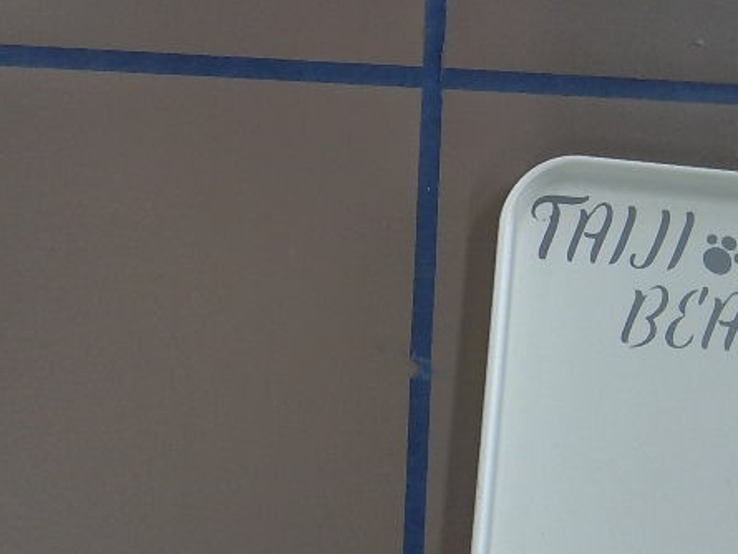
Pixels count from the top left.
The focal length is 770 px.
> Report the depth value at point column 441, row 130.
I'd say 36.4 cm.
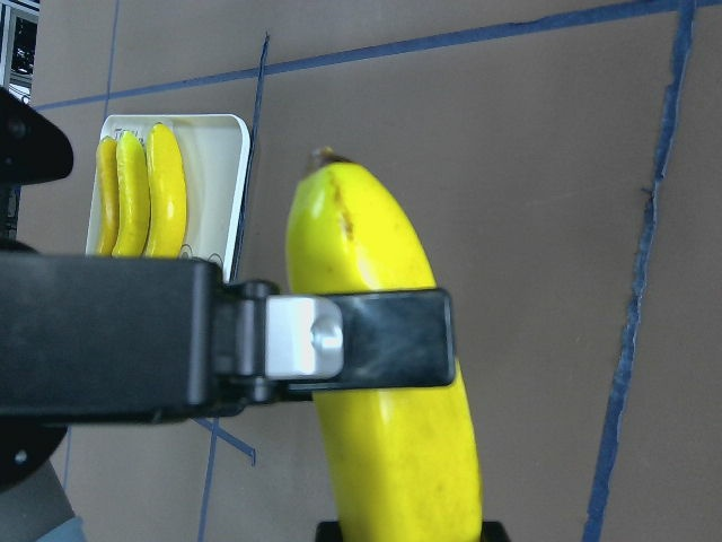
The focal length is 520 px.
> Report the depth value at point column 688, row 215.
I'd say 29.1 cm.
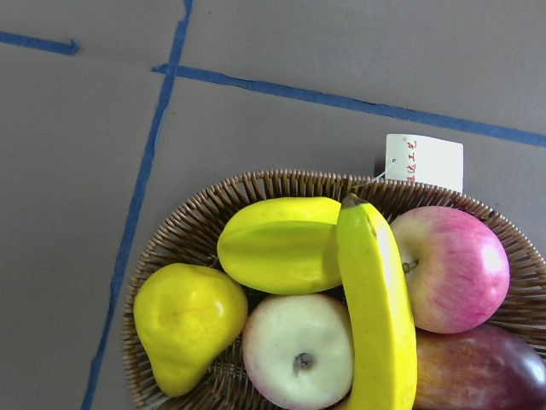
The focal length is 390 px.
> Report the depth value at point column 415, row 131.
I'd say 33.2 cm.
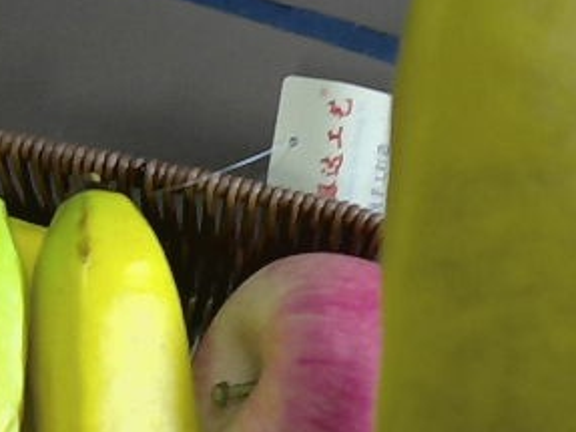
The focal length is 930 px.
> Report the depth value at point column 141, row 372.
I'd say 23.0 cm.
